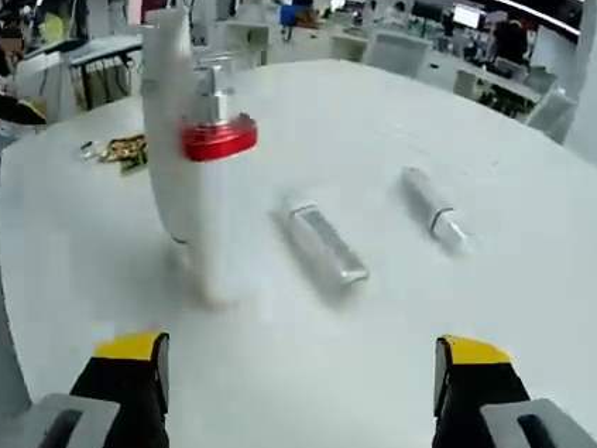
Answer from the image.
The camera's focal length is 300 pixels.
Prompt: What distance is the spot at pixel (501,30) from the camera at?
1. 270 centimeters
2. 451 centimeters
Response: 1. 270 centimeters

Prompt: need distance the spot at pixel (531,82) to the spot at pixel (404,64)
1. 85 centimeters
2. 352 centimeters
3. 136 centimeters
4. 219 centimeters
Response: 4. 219 centimeters

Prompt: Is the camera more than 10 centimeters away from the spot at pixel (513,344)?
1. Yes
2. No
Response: 1. Yes

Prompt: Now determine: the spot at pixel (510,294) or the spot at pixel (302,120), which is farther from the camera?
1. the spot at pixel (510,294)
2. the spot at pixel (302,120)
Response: 2. the spot at pixel (302,120)

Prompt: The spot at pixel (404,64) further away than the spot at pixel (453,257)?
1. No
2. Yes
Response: 2. Yes

